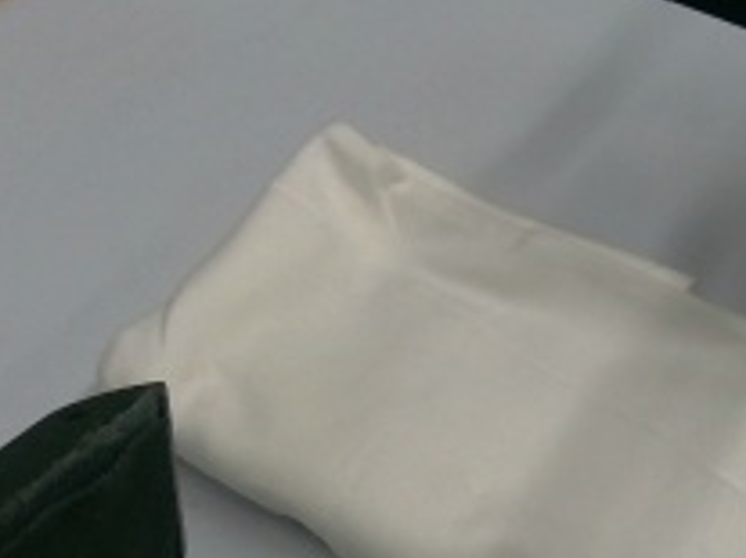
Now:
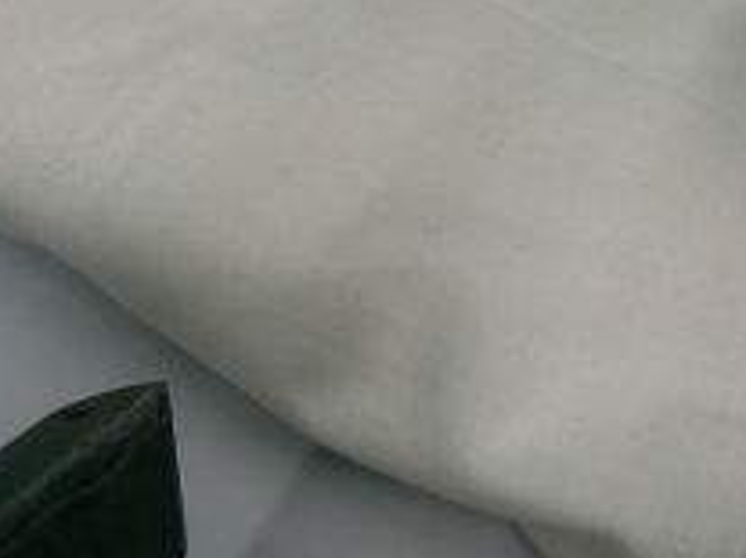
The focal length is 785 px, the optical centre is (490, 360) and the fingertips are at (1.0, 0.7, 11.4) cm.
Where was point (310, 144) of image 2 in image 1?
[447, 469]
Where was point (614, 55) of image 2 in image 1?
[616, 406]
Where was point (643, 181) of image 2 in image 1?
[630, 487]
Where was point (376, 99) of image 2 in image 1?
[482, 439]
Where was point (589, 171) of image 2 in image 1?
[599, 481]
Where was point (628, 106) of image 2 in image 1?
[624, 439]
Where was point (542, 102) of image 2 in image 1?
[573, 437]
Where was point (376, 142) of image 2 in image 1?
[482, 466]
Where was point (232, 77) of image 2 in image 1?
[405, 430]
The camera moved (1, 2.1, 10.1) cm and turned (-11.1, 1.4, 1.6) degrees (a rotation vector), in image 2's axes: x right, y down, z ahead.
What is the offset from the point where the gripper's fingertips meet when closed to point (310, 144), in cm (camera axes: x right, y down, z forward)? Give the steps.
Match in image 1: (447, 469)
Lens distortion: small
Corrected for the turn = (447, 469) rotated by (11.1, -1.4, -1.6) degrees = (429, 318)
Shift in y = 318 - 144 = 174 px
Pixels from centre = 318 - 360 = -42 px
Depth = (focal length * move down - pixels from centre * move ahead) / shift = (785 * 2.1 - (-42) * 10.1) / 174 = (1648.5 - (-424.2)) / 174 = 2072.7 / 174 = 11.9 cm
Right of the camera = (x - centre x) * depth / focal length = (310 - 490) * 11.9 / 785 = -2.7 cm
Down from the camera = (y - centre y) * depth / focal length = (144 - 360) * 11.9 / 785 = -3.3 cm
Offset = (right, down, depth) - fingertips = (-2.7, -3.3, 11.9) - (1.0, 0.7, 11.4) = (-3.7, -4.0, 0.5) cm
Between the fingers? no
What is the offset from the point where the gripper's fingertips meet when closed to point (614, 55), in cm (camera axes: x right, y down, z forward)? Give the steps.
Match in image 1: (616, 406)
Lens distortion: small
Corrected for the turn = (616, 406) rotated by (11.1, -1.4, -1.6) degrees = (596, 250)
Shift in y = 250 - 55 = 195 px
Pixels from centre = 250 - 360 = -110 px
Depth = (focal length * move down - pixels from centre * move ahead) / shift = (785 * 2.1 - (-110) * 10.1) / 195 = (1648.5 - (-1111)) / 195 = 2759.5 / 195 = 14.2 cm
Right of the camera = (x - centre x) * depth / focal length = (614 - 490) * 14.2 / 785 = 2.2 cm
Down from the camera = (y - centre y) * depth / focal length = (55 - 360) * 14.2 / 785 = -5.5 cm
Offset = (right, down, depth) - fingertips = (2.2, -5.5, 14.2) - (1.0, 0.7, 11.4) = (1.2, -6.2, 2.8) cm
Between the fingers? no
